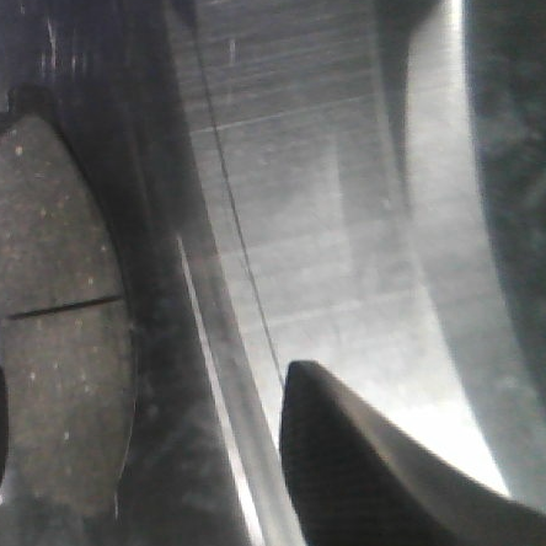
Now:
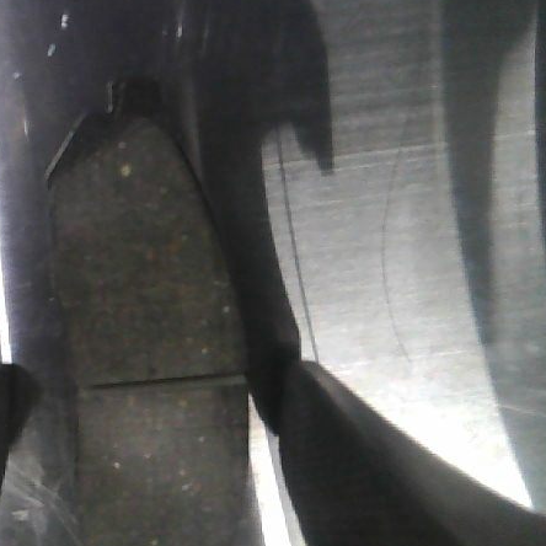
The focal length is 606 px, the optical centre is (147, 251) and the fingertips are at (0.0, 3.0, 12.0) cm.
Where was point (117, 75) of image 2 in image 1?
[11, 84]
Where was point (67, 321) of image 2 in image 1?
out of view
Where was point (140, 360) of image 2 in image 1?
[44, 292]
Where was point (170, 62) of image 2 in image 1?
[50, 72]
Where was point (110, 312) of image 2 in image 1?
[17, 258]
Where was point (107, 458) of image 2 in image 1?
[25, 371]
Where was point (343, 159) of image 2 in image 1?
[197, 133]
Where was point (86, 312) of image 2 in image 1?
out of view
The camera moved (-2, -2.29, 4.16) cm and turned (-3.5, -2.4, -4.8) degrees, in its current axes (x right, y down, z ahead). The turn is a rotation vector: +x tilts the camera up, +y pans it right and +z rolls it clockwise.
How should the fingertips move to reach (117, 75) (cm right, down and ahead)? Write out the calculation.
Match in image 1: (11, 84)
Lens distortion: small
With the camera's turn undone = (11, 84) rotated by (3.5, 2.4, 4.8) degrees = (51, 35)
Parallax in x = 51 - 117 = -66 px
Pixels from centre = 51 - 147 = -96 px
Depth = (focal length · move right - pixels from centre · move ahead) / parallax = (606 · (-2) - (-96) · 4.16) / (-66) = (-1212 - (-399.36)) / (-66) = -812.64 / (-66) = 12.3 cm
Right of the camera = (x - centre x) · depth / focal length = (117 - 147) · 12.3 / 606 = -0.6 cm
Down from the camera = (y - centre y) · depth / focal length = (75 - 251) · 12.3 / 606 = -3.6 cm
Offset = (right, down, depth) - fingertips = (-0.6, -3.6, 12.3) - (0.0, 3.0, 12.0) = (-0.6, -6.6, 0.3) cm
Would the fingertips close on that exact spot? no
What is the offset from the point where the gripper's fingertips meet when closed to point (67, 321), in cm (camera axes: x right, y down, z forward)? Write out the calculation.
Match in image 1: out of view, so can't triangulate
Estimated depth ≈ 12.3 cm
Right of the camera = (x - centre x) · depth / focal length = (67 - 147) · 12.3 / 606 = -1.6 cm
Down from the camera = (y - centre y) · depth / focal length = (321 - 251) · 12.3 / 606 = 1.4 cm
Offset = (right, down, depth) - fingertips = (-1.6, 1.4, 12.3) - (0.0, 3.0, 12.0) = (-1.6, -1.6, 0.3) cm
Would the fingertips close on that exact spot? maybe
